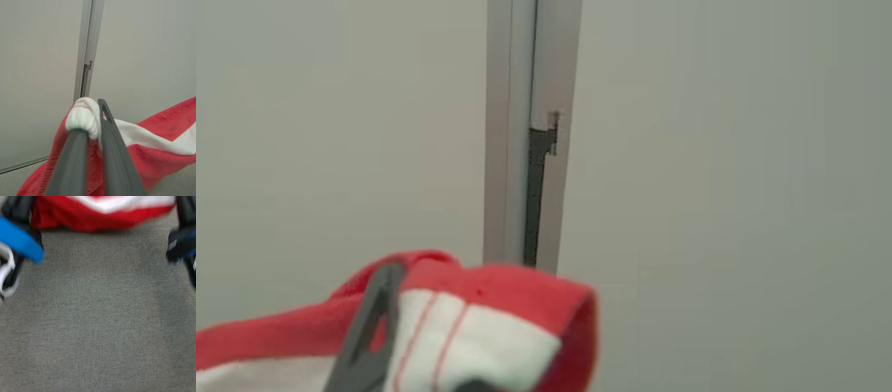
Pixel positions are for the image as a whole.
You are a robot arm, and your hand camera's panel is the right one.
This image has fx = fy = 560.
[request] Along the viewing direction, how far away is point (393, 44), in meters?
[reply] I'd say 0.441 meters.
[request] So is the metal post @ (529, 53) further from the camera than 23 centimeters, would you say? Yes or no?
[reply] yes
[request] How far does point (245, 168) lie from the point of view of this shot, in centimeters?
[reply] Approximately 49.1 centimeters.
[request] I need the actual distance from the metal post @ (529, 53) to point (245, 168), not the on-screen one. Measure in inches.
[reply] Roughly 11.3 inches.
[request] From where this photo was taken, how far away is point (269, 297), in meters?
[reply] It's about 0.538 meters away.
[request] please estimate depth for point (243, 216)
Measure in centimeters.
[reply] Approximately 50.9 centimeters.
